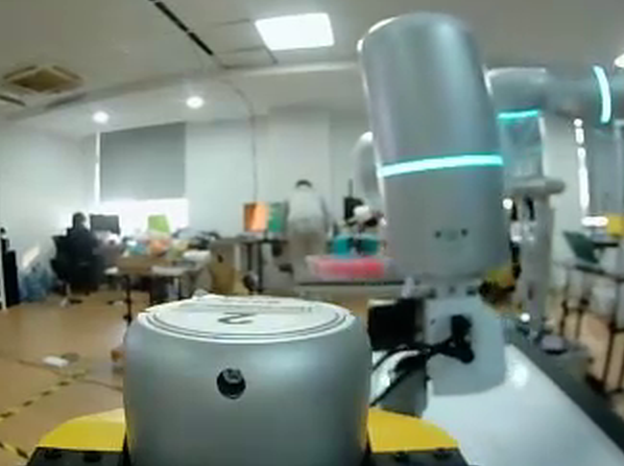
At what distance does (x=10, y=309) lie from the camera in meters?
3.744

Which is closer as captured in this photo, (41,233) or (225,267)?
(225,267)

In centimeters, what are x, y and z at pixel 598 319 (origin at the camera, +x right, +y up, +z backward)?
(274.6, -78.3, -310.0)

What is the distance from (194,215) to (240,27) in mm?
2664

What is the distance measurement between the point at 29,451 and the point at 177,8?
3023 mm

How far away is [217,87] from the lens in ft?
14.038

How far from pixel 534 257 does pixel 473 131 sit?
7.509 ft

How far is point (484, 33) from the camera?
3144mm

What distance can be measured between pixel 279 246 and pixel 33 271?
328.3 centimetres

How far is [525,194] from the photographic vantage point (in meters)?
2.002

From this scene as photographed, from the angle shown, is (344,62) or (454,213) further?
(344,62)

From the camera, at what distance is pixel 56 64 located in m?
3.123

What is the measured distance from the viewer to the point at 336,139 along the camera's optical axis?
4927 mm

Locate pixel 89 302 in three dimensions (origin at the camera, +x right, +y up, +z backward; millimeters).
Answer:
(-2716, -860, -4421)

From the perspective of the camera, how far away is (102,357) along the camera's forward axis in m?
2.662

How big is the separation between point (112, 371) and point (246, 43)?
2989 mm

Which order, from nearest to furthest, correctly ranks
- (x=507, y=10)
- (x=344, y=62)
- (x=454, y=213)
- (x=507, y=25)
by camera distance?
(x=454, y=213)
(x=507, y=10)
(x=507, y=25)
(x=344, y=62)

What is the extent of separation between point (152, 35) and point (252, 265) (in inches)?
117.28

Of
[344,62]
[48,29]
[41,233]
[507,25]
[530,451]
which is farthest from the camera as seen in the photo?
[41,233]

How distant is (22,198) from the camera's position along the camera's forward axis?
4320 mm

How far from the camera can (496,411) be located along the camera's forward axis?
0.485 metres

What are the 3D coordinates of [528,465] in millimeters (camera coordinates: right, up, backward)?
(248, -248, -347)

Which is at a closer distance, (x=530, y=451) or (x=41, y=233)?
(x=530, y=451)
